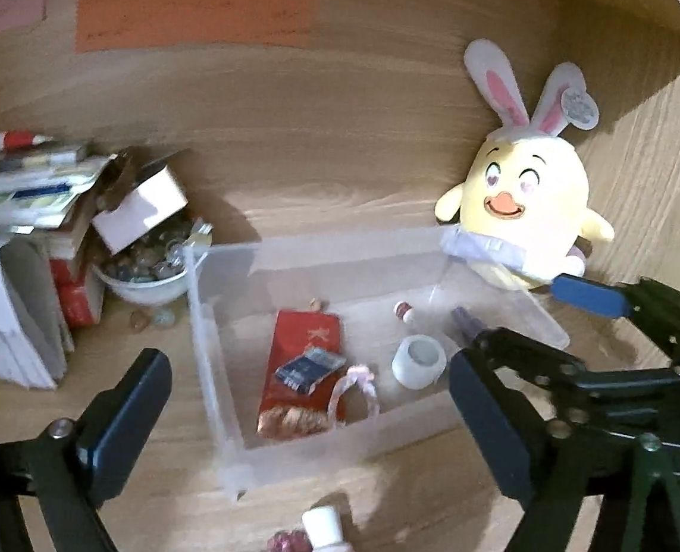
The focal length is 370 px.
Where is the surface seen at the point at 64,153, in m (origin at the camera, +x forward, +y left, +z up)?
(0.210, 0.210, 0.092)

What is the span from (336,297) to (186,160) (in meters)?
0.189

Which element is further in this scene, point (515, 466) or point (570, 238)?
point (570, 238)

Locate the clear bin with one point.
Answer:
(216, 391)

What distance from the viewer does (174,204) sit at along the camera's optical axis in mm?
252

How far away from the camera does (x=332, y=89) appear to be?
311 mm

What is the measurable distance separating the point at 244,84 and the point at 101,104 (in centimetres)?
12.9

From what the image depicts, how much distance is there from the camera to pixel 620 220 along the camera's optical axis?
1.067ft

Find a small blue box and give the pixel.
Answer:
(312,371)

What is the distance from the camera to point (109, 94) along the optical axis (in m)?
0.234

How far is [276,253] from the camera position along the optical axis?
0.909 feet

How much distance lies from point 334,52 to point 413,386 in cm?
29.6

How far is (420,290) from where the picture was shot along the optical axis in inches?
14.85

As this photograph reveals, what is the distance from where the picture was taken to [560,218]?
0.319m

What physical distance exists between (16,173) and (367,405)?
31.4 centimetres

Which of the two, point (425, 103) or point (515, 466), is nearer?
point (515, 466)

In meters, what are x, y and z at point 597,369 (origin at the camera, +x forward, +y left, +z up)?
(0.322, -0.286, -0.107)

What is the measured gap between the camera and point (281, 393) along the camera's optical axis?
0.227 m

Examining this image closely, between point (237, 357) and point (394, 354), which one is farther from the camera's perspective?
point (394, 354)
